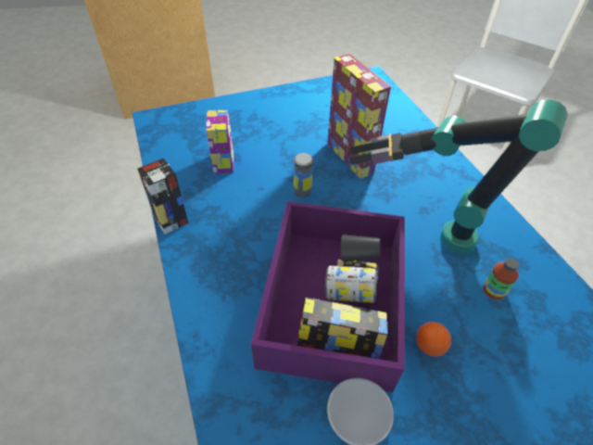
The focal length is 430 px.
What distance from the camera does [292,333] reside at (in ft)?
3.27

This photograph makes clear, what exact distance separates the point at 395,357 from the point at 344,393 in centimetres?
13.0

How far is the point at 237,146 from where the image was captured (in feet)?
4.75

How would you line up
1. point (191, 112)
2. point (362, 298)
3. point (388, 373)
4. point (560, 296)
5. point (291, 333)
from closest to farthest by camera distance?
point (388, 373) < point (362, 298) < point (291, 333) < point (560, 296) < point (191, 112)

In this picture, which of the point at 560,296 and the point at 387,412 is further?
the point at 560,296

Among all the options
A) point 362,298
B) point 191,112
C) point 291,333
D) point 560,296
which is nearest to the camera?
point 362,298

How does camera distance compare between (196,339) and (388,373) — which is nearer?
(388,373)

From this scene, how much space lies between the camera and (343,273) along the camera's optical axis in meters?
0.94

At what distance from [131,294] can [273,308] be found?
1095mm

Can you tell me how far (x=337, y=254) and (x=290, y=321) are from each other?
0.766 ft

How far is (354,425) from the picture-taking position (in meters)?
0.86

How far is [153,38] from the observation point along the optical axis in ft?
8.03

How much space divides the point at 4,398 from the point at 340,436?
1.43 meters

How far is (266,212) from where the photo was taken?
49.22 inches

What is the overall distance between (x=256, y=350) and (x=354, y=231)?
426 mm

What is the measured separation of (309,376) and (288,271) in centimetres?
28.1

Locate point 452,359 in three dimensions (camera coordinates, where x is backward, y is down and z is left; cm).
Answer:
(-96.4, 30.5, -34.8)

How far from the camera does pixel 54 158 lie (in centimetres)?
248.8

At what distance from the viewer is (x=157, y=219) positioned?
1194 mm

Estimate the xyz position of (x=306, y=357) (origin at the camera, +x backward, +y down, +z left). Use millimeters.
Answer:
(-856, 267, -19)

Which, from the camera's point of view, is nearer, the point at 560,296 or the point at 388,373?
the point at 388,373

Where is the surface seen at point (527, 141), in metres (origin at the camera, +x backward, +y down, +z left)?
(-0.865, -0.162, -0.463)

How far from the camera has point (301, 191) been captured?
4.157ft
